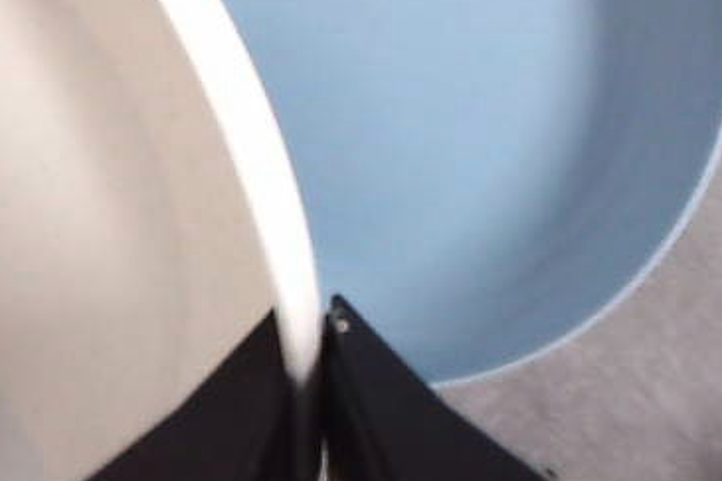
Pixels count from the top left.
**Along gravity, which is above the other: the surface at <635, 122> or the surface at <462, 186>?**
surface at <635, 122>

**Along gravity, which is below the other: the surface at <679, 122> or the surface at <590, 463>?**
surface at <590, 463>

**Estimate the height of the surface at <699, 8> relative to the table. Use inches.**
6.3

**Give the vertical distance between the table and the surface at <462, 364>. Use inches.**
2.9

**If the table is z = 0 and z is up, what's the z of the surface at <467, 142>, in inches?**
3.8

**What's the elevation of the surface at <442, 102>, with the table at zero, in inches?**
3.9

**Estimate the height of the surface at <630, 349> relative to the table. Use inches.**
0.0

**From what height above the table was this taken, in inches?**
11.1

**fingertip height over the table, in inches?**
6.6

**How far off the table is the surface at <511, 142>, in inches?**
4.2

